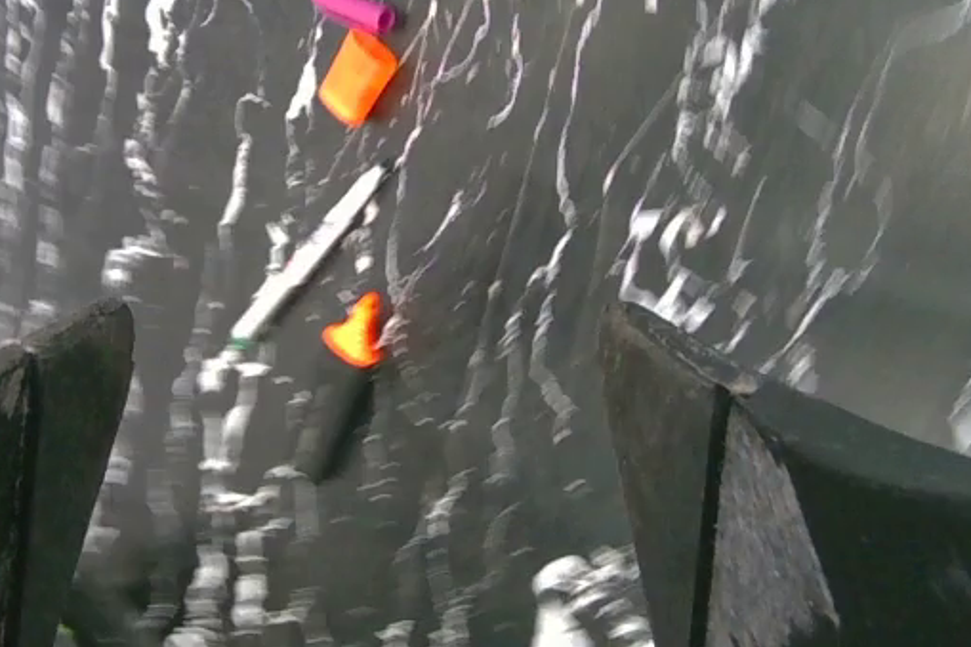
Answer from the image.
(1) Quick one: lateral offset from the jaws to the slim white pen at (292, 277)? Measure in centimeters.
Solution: Something like 4.1 cm left.
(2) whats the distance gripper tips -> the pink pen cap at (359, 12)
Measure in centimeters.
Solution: I'd put it at 21.8 cm.
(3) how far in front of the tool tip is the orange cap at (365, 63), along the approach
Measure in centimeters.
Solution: 18.2 cm or so.
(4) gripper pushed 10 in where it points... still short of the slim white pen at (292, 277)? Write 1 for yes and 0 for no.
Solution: 0
